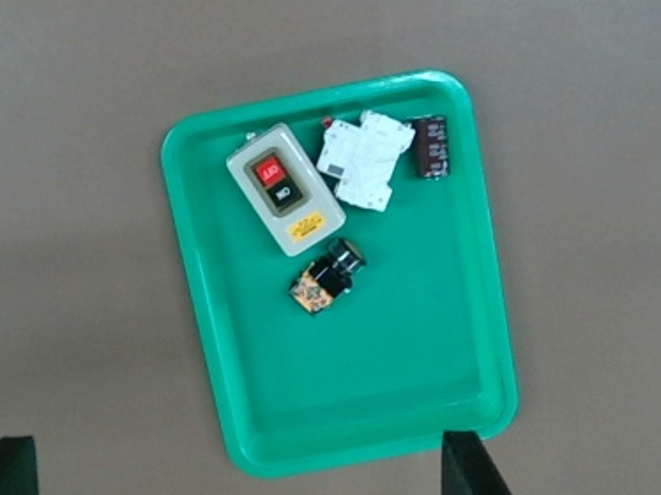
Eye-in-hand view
(1) Checking: how far is point <501, 239> from my camera right now (centimetres)? Leave out the unit.
Solution: 61.9
(2) What is the distance between the camera and point <444, 64> (centimetres)? Leave out the unit.
Solution: 58.0
(3) At what distance from the camera does point <506, 446> appear (centimetres)? Leave out the unit.
Solution: 66.6
